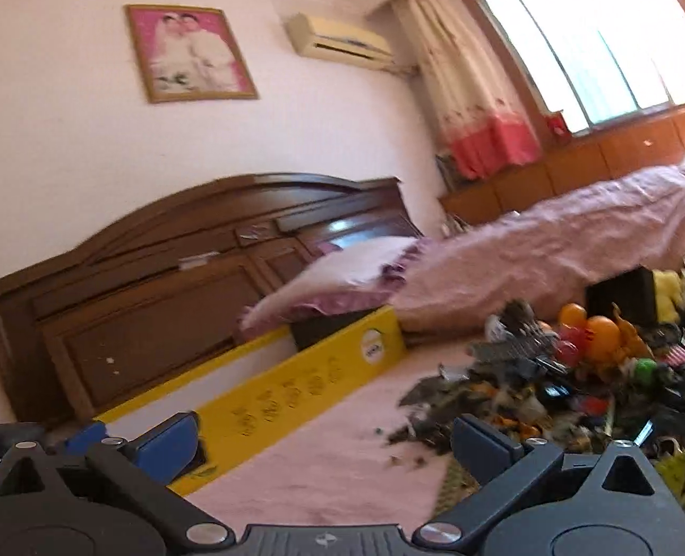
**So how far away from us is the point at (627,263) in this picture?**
about 17.9 inches

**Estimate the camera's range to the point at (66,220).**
about 43.6 inches

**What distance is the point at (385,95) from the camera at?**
about 104.6 inches

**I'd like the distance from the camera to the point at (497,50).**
about 96.2 inches

